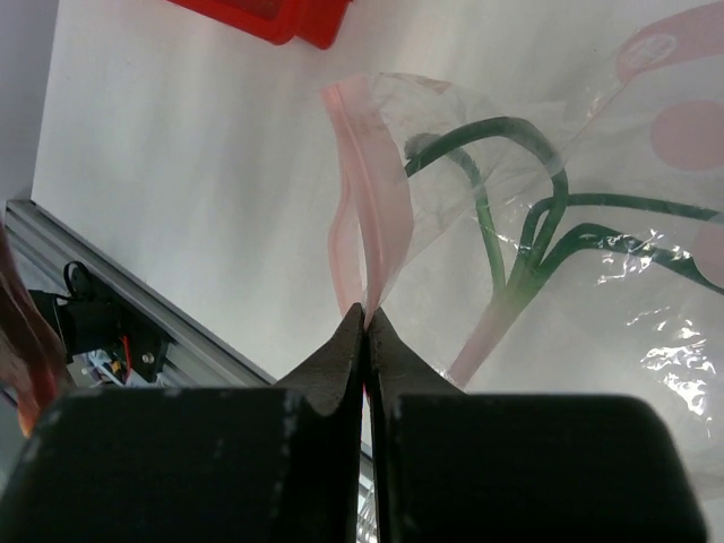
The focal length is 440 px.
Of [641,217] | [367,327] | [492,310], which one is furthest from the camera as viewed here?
[492,310]

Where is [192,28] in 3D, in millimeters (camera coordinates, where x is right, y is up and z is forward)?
(-185, 240, 467)

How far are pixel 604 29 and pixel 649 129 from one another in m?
0.073

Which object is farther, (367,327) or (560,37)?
(560,37)

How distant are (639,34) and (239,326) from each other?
0.427 m

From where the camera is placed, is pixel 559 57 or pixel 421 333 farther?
pixel 421 333

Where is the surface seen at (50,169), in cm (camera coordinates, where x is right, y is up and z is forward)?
(-44.5, 12.3, 61.5)

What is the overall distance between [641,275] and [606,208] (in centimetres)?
5.0

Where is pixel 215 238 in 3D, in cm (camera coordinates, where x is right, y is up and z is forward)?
(-16.7, 2.2, 48.4)

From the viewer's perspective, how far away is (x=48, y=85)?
1.977 ft

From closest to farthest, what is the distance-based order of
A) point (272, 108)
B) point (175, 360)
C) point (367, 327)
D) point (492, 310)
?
point (367, 327) < point (492, 310) < point (272, 108) < point (175, 360)

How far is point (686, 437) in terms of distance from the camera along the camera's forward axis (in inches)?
11.40

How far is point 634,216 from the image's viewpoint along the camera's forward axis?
0.293 meters

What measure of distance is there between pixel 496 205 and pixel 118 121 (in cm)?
46.1

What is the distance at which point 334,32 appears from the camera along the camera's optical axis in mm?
373

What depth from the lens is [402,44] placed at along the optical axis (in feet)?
1.184

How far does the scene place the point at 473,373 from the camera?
353mm

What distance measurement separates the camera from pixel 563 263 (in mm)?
316

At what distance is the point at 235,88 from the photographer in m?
0.445

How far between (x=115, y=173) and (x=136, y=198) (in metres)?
0.047

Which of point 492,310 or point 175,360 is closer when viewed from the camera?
point 492,310

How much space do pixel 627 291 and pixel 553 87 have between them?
149 millimetres

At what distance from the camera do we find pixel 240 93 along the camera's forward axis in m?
0.443
